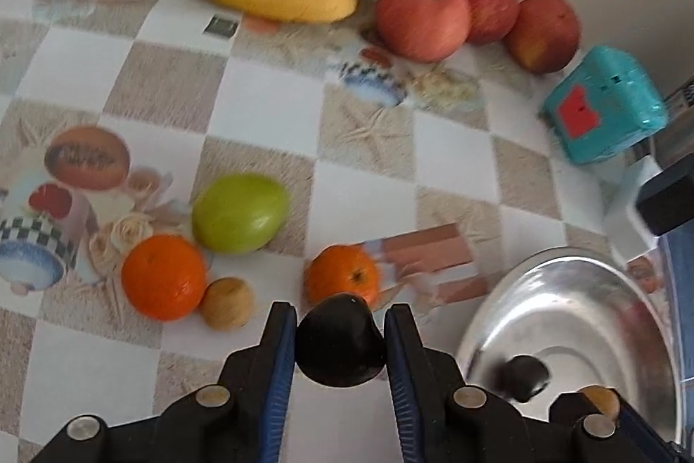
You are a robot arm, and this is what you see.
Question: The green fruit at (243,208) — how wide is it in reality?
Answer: 4.5 cm

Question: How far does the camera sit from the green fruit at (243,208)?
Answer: 19.6 cm

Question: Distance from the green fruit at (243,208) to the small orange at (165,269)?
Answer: 4.6 cm

